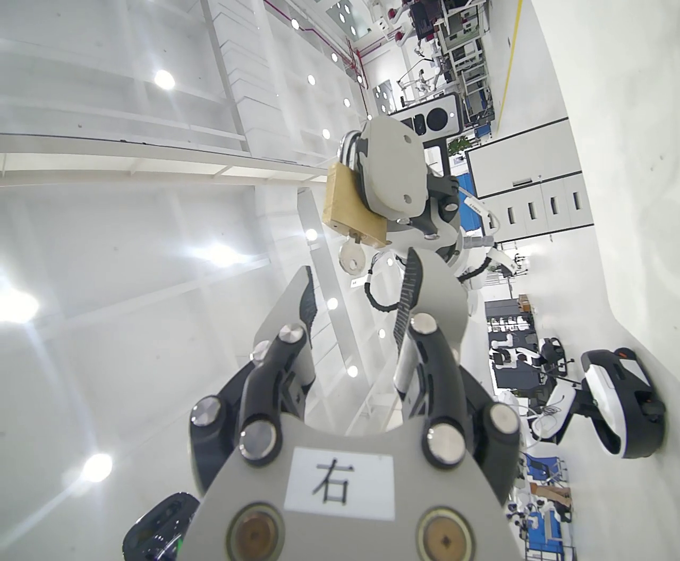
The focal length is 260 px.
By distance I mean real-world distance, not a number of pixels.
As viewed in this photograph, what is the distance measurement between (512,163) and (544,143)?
217 millimetres

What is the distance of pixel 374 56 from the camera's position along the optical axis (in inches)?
240.92

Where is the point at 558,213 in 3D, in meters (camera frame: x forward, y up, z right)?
(1.709, 0.346, 1.485)

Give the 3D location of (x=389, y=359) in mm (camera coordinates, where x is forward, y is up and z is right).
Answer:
(6039, -2283, 1100)

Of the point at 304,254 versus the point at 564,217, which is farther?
the point at 304,254

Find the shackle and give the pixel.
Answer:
[344, 146]

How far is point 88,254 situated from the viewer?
120.35 inches

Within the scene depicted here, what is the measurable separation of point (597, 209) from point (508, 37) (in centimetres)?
421.4

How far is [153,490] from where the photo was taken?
263.2 centimetres

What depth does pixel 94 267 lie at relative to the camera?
3.099 meters

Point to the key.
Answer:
(351, 259)

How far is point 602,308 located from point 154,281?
5.378 metres

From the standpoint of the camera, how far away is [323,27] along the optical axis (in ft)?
19.026

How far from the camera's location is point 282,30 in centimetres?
529.0

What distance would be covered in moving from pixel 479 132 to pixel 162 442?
318.45 inches

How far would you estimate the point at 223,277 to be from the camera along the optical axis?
4.189m

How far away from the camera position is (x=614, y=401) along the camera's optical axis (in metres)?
1.446

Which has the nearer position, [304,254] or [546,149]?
[546,149]

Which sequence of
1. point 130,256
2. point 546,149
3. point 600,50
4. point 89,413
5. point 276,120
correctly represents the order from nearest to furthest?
point 600,50, point 546,149, point 89,413, point 130,256, point 276,120
